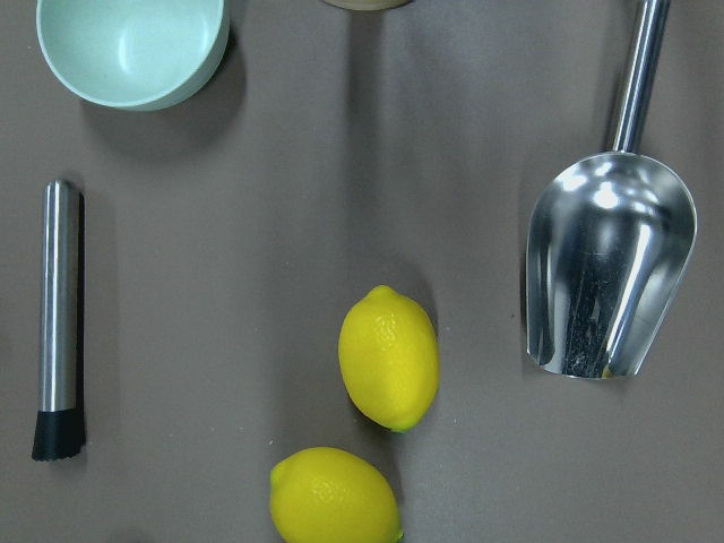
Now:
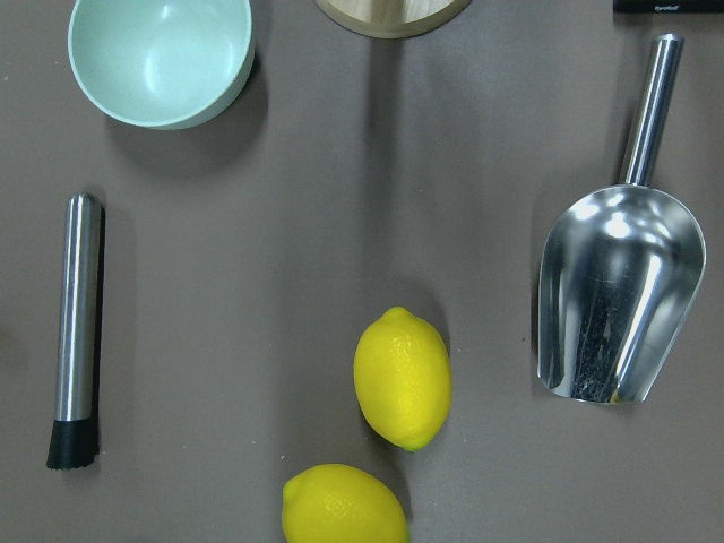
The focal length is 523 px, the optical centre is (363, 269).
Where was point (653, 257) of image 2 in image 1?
[643, 227]
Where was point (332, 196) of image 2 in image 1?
[313, 175]
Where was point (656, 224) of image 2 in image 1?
[646, 192]
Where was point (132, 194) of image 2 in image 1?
[110, 178]
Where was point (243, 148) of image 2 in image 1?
[222, 128]
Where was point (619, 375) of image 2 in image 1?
[610, 349]
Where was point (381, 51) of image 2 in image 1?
[361, 24]
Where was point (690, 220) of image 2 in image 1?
[680, 186]
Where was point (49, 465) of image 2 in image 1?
[34, 456]
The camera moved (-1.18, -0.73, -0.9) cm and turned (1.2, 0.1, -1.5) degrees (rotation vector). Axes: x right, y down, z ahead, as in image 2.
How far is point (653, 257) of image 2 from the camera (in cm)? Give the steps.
Same point in image 1: (643, 227)
Lens distortion: small
With the camera's turn undone = (643, 227) rotated by (-1.2, -0.1, 1.5) degrees = (642, 245)
Parallax in y = 245 - 257 = -12 px
Pixels from centre = 245 - 269 = -24 px
Depth = (focal length * move down - pixels from centre * move ahead) / parallax = (523 * (-0.73) - (-24) * (-0.9)) / (-12) = (-381.79 - 21.6) / (-12) = -403.39 / (-12) = 33.6 cm
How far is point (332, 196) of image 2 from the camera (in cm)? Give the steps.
Same point in image 1: (313, 175)
Lens distortion: small
With the camera's turn undone = (313, 175) rotated by (-1.2, -0.1, 1.5) degrees = (315, 185)
Parallax in x = 315 - 332 = -17 px
Pixels from centre = 315 - 363 = -48 px
Depth = (focal length * move right - pixels from centre * move ahead) / parallax = (523 * (-1.18) - (-48) * (-0.9)) / (-17) = (-617.14 - 43.2) / (-17) = -660.34 / (-17) = 38.8 cm
